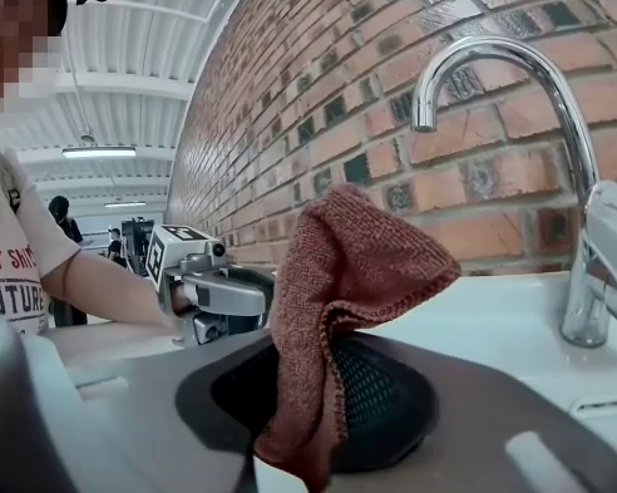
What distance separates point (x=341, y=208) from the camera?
79 millimetres
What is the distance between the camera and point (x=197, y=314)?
205 millimetres
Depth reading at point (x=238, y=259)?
675 millimetres
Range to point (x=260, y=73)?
464 millimetres
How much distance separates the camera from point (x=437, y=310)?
190 millimetres
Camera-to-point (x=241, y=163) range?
586 millimetres
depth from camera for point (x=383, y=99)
225 millimetres
